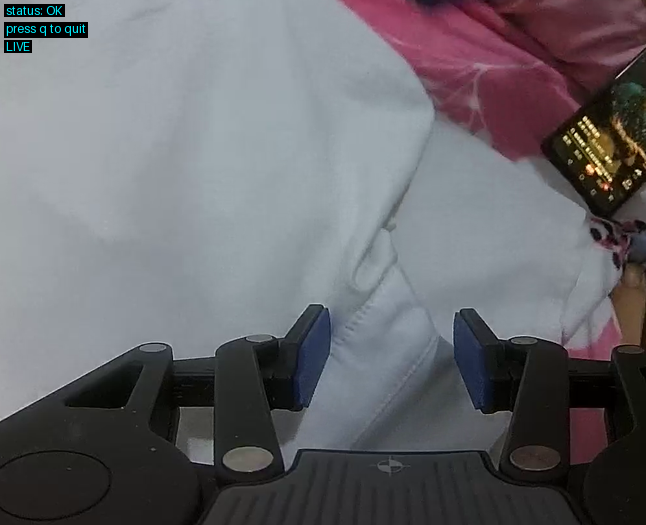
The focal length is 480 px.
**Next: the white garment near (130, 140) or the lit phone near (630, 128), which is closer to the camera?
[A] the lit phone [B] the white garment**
[B]

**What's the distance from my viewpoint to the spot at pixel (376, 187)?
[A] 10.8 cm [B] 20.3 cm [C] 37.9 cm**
[B]

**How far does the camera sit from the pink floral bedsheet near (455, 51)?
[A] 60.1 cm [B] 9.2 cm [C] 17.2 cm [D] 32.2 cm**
[D]

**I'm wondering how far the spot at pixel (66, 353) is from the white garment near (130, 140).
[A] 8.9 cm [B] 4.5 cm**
[A]

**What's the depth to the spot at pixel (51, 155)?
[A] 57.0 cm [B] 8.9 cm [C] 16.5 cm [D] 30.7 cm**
[C]

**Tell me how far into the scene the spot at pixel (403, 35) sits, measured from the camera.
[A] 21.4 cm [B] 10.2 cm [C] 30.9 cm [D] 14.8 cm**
[C]

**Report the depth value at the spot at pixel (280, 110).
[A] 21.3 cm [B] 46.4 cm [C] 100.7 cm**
[A]

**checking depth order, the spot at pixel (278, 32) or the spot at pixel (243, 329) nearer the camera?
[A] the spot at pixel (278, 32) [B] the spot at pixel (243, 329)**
[B]

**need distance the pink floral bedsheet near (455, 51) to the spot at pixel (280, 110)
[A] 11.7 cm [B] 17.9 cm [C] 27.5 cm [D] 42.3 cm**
[B]

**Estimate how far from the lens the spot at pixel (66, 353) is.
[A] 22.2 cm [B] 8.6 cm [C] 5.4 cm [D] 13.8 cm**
[D]

